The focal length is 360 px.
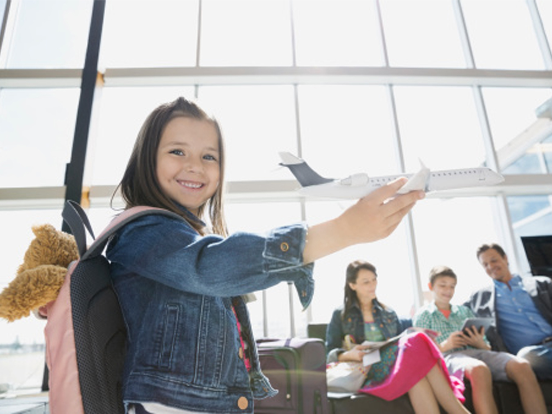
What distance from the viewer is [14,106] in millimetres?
4516

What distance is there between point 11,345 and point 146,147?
4088mm

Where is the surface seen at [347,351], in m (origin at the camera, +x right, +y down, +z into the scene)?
(0.48, 0.97, 2.46)

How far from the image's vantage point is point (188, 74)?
4.61m

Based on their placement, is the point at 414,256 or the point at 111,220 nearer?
the point at 111,220

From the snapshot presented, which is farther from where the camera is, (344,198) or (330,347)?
(330,347)

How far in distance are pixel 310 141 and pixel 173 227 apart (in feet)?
13.3

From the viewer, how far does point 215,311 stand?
59 centimetres

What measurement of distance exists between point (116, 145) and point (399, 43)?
4003mm

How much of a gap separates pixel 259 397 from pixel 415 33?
5.60 metres

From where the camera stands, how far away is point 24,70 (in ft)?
14.9

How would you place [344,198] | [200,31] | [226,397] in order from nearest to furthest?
[226,397] → [344,198] → [200,31]

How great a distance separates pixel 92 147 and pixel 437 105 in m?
4.43

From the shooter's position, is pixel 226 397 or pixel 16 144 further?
pixel 16 144

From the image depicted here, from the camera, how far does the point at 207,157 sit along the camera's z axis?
0.78 metres

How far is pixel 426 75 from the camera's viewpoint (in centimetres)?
479

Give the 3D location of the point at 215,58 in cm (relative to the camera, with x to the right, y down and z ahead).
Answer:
(-79, -195, 477)

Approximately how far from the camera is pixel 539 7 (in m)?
5.17

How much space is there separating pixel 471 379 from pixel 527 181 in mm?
3127

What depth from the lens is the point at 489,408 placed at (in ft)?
6.79

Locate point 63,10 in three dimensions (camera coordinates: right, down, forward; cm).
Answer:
(-275, -254, 471)

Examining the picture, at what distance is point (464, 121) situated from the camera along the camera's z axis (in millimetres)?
4781

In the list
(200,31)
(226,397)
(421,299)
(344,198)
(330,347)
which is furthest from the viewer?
(200,31)
